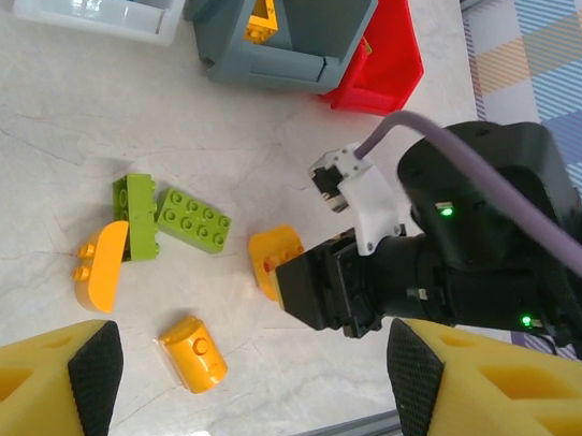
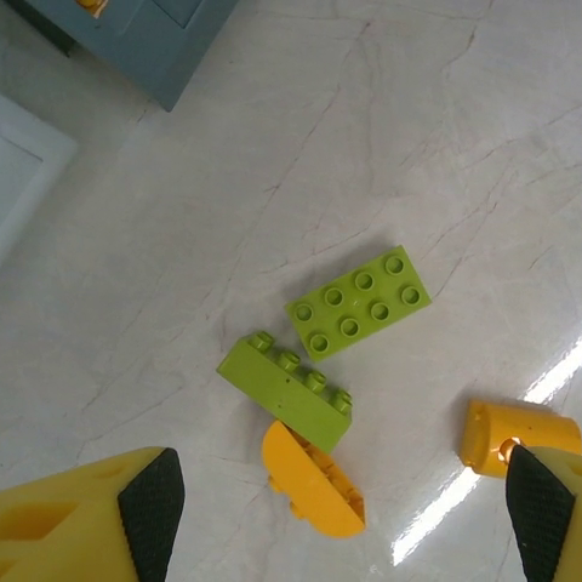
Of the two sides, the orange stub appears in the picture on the right.
